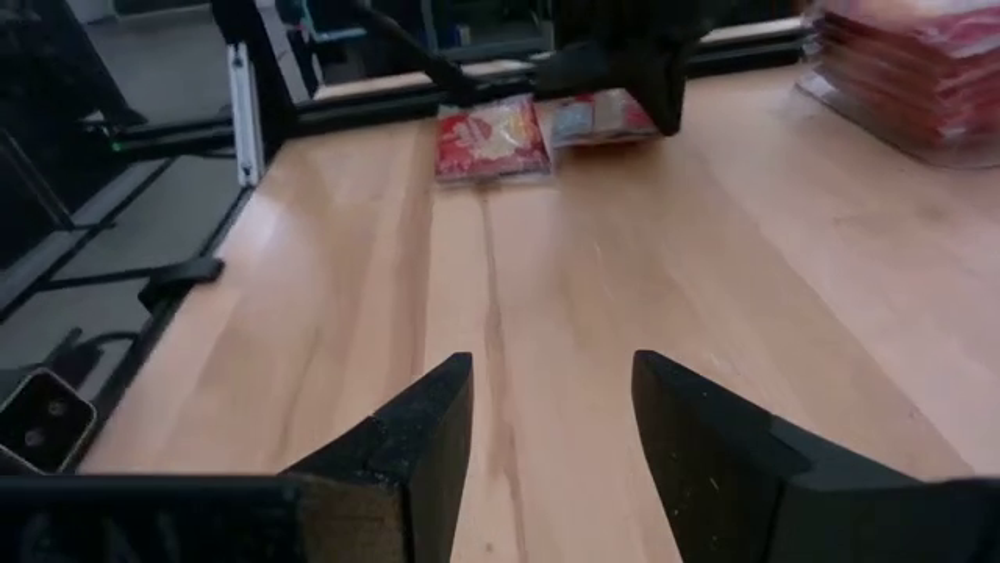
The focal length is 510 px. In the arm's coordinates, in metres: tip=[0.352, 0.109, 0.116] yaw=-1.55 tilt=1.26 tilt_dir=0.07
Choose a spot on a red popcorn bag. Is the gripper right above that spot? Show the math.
Red popcorn bag: at (491, 143)
Where the gripper would land: below the picture
Gap right in the picture ≈ -0.041 m
Gap up in the picture ≈ 0.383 m
Picture right, in the arm's axes = (cos(yaw), sin(yaw)) = (cos(-1.55), sin(-1.55)) = (0.021, -1.000)
Picture up, in the arm's axes = (-sin(yaw), cos(yaw)) = (1.000, 0.021)
Move = gap right · picture right + gap up · picture up = -0.041 · (0.021, -1.000) + 0.383 · (1.000, 0.021) = (0.382, 0.049) m
Target = tip + move = (0.352, 0.109) + (0.382, 0.049) = (0.734, 0.158) m
Distance to move = √(0.382² + 0.049²) = 0.385 m
Lined up (within 0.02 m)? 0.385 ≥ 0.02, so no
